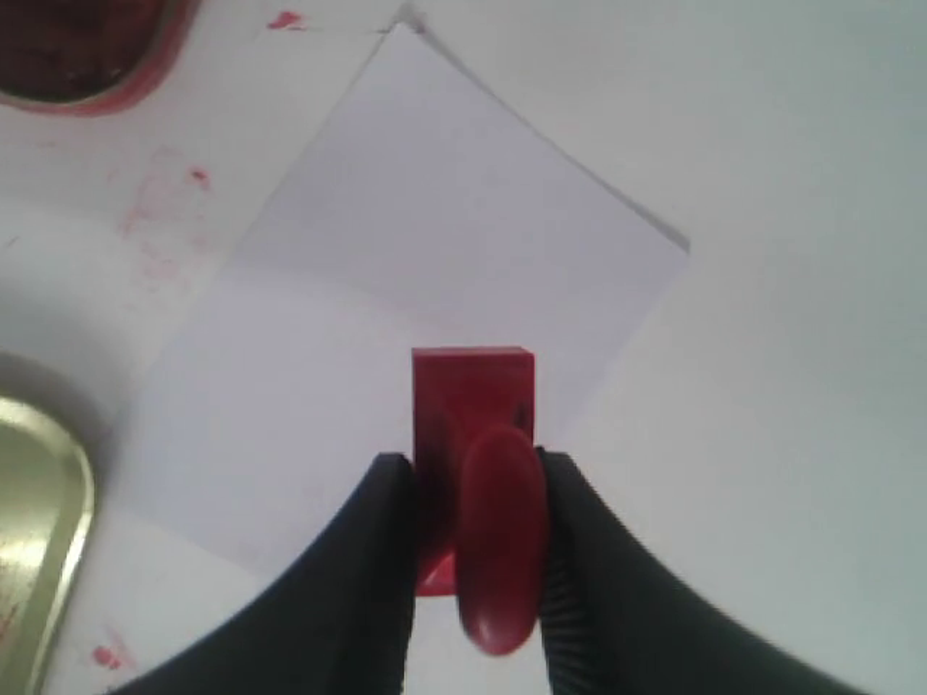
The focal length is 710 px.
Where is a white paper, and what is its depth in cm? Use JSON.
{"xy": [429, 223], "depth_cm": 19.4}
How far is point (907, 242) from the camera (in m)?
0.22
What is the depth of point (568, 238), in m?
0.20
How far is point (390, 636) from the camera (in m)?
0.09
